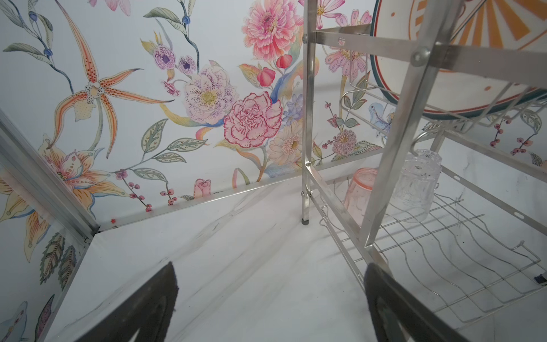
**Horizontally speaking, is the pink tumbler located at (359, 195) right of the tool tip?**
yep

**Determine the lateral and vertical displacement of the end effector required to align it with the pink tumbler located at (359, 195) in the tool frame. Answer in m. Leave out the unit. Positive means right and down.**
[0.153, 0.099]

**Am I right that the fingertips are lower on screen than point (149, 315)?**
nope

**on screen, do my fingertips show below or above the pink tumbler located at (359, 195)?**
below

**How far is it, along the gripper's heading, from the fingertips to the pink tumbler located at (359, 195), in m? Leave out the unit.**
0.205

